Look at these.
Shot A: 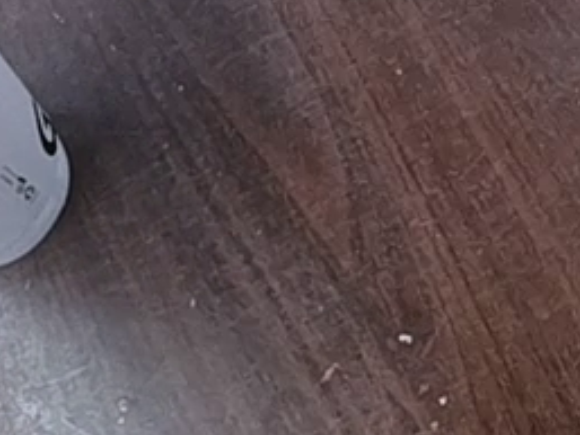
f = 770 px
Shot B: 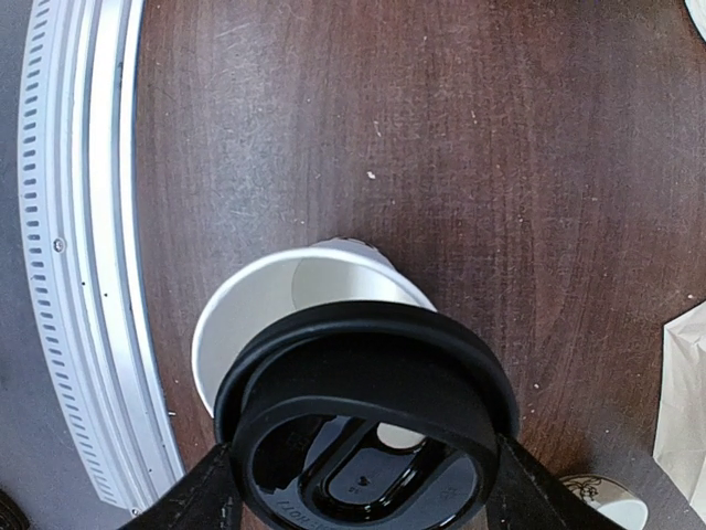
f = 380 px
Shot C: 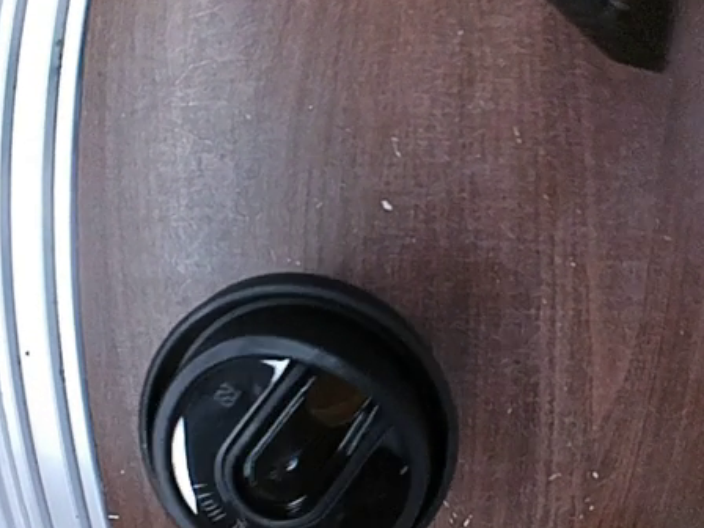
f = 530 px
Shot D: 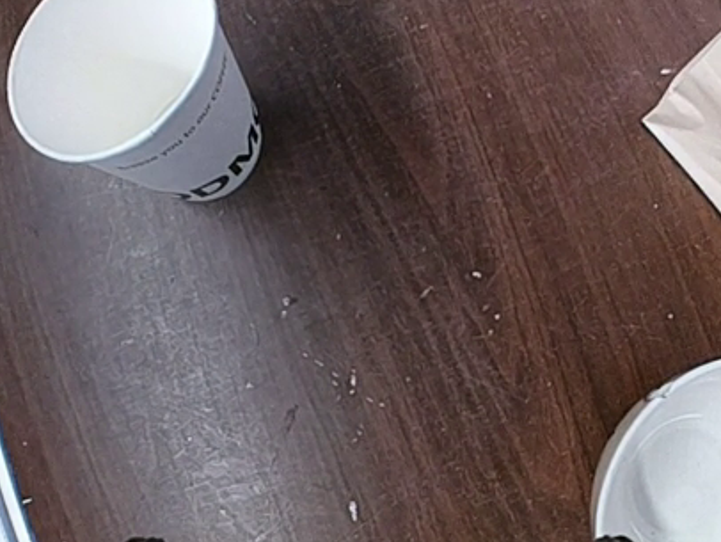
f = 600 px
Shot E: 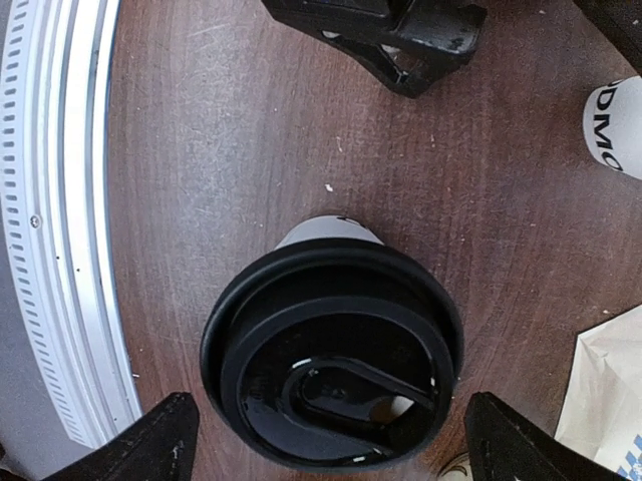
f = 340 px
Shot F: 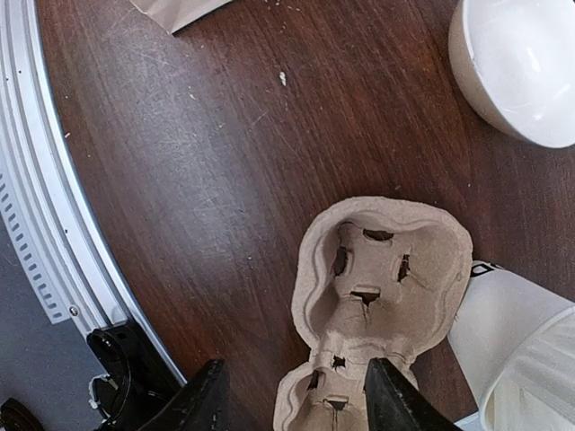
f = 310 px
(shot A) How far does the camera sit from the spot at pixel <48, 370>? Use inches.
9.5 in

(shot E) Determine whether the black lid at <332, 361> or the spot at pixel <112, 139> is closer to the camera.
the black lid at <332, 361>

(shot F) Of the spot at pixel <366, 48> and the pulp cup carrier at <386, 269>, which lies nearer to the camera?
the spot at pixel <366, 48>

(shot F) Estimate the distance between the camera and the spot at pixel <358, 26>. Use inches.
7.0 in

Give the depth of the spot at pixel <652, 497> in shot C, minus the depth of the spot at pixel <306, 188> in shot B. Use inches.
1.6 in

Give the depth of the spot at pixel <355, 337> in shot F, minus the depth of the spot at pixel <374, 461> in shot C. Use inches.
2.4 in

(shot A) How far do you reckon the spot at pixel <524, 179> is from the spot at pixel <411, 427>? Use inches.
3.3 in

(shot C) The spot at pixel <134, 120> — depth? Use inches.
9.4 in

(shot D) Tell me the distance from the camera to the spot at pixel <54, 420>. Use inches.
11.4 in

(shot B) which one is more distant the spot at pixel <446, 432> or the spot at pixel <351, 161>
the spot at pixel <351, 161>

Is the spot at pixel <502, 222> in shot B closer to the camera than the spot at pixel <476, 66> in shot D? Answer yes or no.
yes

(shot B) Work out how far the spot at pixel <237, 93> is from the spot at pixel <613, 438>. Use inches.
15.2 in

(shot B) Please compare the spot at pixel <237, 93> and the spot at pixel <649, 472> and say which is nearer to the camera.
the spot at pixel <237, 93>

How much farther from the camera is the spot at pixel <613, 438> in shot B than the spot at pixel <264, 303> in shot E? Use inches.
6.0 in

